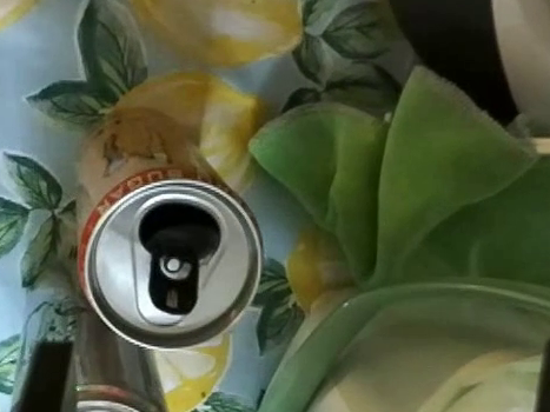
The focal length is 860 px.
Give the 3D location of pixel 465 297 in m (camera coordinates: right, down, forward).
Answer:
(0.063, 0.031, 0.303)

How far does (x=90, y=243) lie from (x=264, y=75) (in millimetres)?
176

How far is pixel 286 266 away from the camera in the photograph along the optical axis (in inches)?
16.79

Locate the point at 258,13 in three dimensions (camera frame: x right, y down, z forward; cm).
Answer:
(-0.9, -8.5, 39.4)

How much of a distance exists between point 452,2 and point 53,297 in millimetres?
220

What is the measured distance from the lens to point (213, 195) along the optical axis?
25.2cm

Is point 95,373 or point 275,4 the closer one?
point 95,373

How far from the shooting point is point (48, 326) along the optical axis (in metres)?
0.405

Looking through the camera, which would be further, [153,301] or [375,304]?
[375,304]

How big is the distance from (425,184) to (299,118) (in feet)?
0.204

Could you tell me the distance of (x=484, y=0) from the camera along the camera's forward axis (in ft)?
1.229

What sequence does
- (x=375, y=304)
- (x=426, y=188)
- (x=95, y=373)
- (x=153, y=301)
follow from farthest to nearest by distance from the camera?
1. (x=426, y=188)
2. (x=375, y=304)
3. (x=95, y=373)
4. (x=153, y=301)

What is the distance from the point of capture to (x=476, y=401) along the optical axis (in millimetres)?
242

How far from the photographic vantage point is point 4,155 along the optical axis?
380mm

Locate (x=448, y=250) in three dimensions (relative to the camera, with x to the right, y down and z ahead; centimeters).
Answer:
(7.9, 2.1, 41.7)

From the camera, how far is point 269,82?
0.403m

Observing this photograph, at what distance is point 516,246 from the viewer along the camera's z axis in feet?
1.402

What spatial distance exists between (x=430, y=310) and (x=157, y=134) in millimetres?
118

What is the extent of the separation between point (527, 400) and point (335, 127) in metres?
0.187

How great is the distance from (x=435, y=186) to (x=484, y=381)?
0.479ft

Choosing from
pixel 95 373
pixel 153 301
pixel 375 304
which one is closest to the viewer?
pixel 153 301

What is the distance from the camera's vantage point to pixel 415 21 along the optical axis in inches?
15.61
